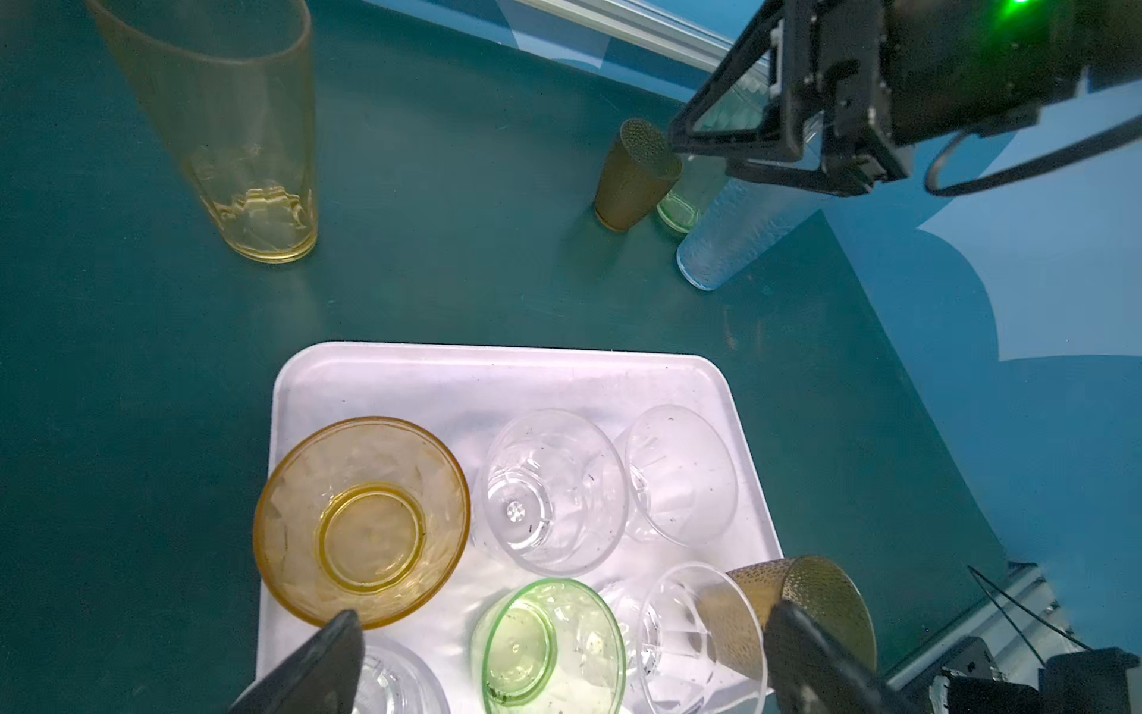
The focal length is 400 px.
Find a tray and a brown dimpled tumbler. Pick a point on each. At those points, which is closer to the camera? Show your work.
Tray: at (458, 390), depth ≈ 29.0 cm
Brown dimpled tumbler: at (644, 167), depth ≈ 36.7 cm
Compare the depths: 29.0 < 36.7
Closer to the camera: tray
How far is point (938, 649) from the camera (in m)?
0.400
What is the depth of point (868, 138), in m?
0.159
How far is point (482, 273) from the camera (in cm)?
34.1
